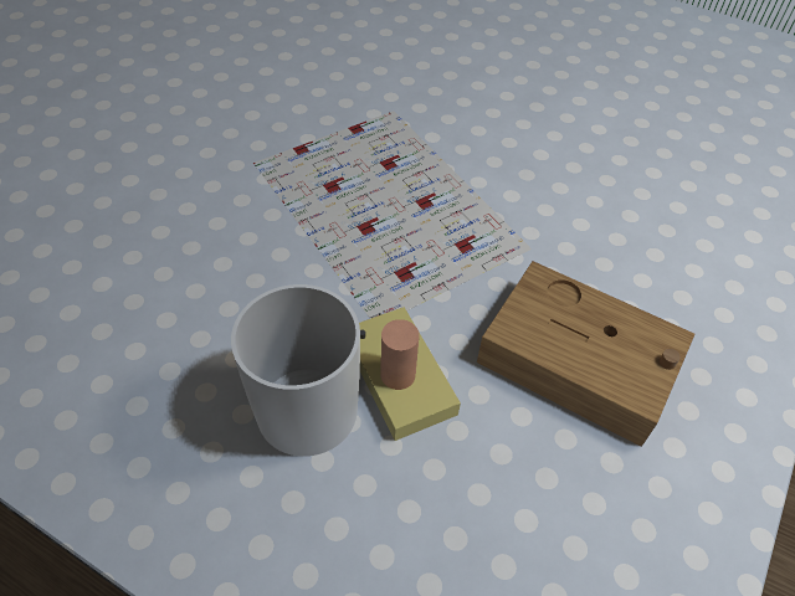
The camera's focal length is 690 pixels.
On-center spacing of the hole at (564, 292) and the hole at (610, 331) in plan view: 6.0 centimetres
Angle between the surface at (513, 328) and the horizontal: 0 deg
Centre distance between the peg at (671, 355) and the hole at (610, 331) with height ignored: 5.9 centimetres
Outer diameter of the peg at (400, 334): 3.3 centimetres
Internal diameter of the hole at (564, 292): 3.4 centimetres
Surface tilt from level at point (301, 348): 88 deg
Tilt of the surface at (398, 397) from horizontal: 0 deg
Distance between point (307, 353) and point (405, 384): 10.0 centimetres
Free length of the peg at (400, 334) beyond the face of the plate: 6.6 centimetres
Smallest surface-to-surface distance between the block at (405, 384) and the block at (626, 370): 4.5 centimetres
